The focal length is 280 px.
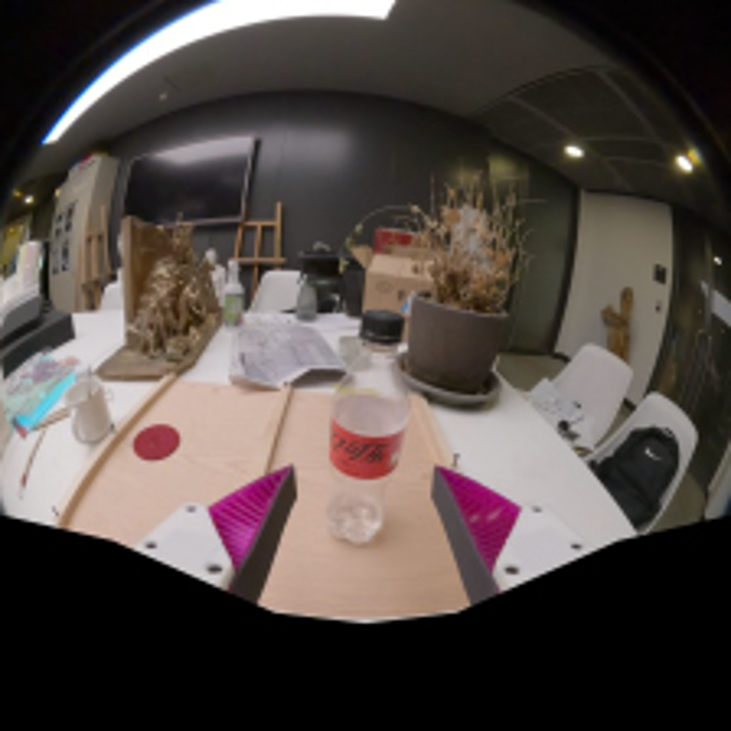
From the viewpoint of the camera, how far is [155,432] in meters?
0.359

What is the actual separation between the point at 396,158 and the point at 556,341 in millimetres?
3193

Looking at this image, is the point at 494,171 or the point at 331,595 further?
the point at 494,171

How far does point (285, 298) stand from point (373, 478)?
1.716m

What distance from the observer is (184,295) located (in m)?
0.631

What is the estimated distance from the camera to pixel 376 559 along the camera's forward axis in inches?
9.79

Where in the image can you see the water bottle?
(367, 432)

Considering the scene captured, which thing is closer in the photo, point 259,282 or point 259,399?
point 259,399

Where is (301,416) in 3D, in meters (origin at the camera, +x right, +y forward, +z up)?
(-0.113, 0.480, -0.090)

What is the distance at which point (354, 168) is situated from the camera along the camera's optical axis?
210.3 centimetres

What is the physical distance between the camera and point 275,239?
2.189 meters

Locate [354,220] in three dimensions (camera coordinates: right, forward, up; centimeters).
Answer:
(-11.7, 230.3, 127.3)

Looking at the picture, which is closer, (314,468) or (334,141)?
(314,468)

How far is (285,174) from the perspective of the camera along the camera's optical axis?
202.9 cm

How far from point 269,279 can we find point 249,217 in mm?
914

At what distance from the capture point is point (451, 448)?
44.4 cm

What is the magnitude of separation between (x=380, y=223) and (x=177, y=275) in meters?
2.104

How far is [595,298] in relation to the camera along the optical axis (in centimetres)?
271.0
